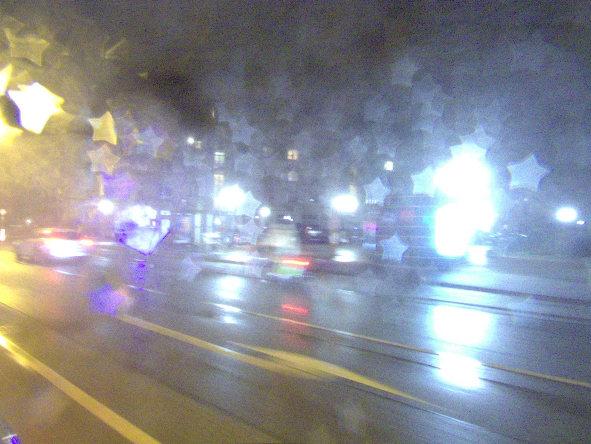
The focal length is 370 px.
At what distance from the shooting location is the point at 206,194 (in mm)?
46416

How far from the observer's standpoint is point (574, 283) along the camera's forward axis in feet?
34.3

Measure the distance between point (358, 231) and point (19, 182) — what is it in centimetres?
6156

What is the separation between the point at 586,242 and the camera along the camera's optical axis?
2365 centimetres

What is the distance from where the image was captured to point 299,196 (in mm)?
53282

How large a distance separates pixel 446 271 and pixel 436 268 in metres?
0.37

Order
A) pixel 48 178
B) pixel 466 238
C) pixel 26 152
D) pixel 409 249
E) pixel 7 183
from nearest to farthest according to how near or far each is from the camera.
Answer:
pixel 409 249
pixel 466 238
pixel 48 178
pixel 26 152
pixel 7 183

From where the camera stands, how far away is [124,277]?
12546mm

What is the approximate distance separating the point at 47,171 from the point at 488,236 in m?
58.5

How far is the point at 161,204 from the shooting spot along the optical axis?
4381cm

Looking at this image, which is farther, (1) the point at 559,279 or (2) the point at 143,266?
(2) the point at 143,266

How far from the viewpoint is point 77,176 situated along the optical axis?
47.1 metres

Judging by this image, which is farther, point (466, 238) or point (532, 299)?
point (466, 238)

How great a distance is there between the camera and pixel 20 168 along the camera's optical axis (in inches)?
2535

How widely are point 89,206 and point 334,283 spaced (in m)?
46.3

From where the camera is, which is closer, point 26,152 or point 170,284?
point 170,284

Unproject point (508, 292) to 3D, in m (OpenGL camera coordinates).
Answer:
(5.61, -1.80, -10.12)

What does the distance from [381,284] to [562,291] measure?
4411mm

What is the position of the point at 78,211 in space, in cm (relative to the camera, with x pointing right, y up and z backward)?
(-2885, 140, -4707)

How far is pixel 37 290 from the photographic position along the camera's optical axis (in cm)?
908

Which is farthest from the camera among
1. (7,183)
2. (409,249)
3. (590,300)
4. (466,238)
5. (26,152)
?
(7,183)

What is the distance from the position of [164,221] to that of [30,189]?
32731 millimetres

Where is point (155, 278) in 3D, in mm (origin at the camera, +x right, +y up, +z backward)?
(-4854, -1908, -12482)
